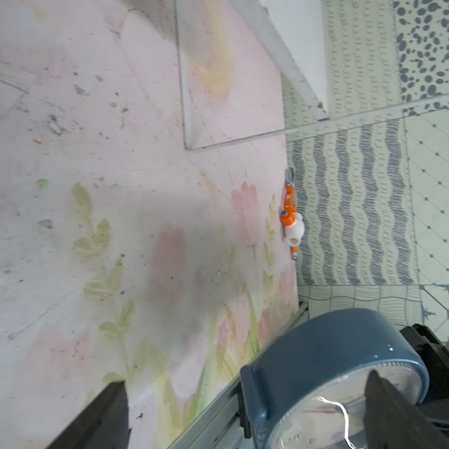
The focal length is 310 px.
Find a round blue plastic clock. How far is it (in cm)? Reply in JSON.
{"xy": [305, 378], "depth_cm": 17.8}
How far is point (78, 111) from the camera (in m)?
0.234
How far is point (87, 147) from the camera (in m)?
0.237
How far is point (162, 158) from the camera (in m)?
0.318
